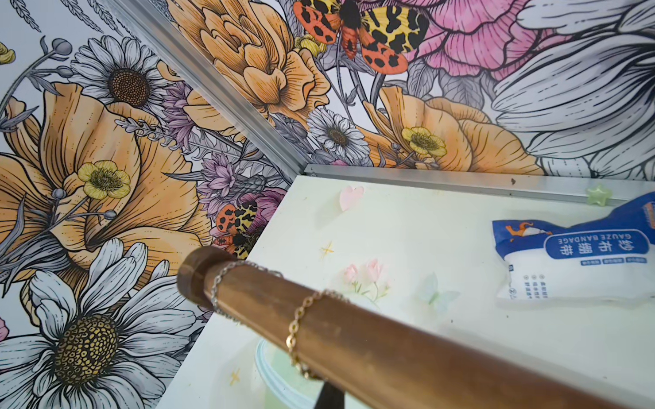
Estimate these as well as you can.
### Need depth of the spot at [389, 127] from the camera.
40.7 centimetres

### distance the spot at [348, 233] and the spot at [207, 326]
31.7 centimetres

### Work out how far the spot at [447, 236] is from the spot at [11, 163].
58.3 centimetres

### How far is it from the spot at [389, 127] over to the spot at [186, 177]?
39.0 centimetres

